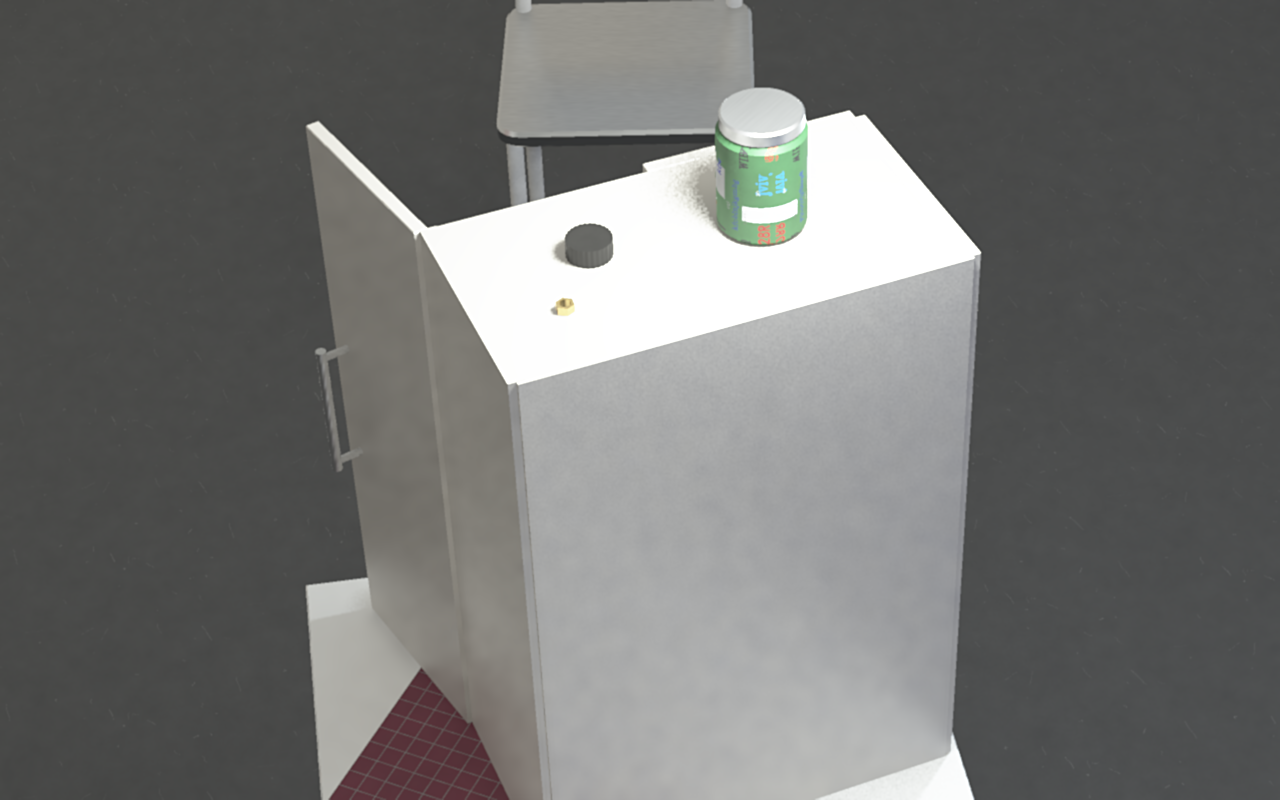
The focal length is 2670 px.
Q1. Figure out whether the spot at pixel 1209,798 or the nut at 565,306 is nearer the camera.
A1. nut at 565,306

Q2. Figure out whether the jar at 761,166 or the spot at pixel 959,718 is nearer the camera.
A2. jar at 761,166

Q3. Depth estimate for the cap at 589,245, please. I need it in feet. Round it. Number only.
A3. 8

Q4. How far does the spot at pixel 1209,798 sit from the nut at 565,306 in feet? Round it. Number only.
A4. 6

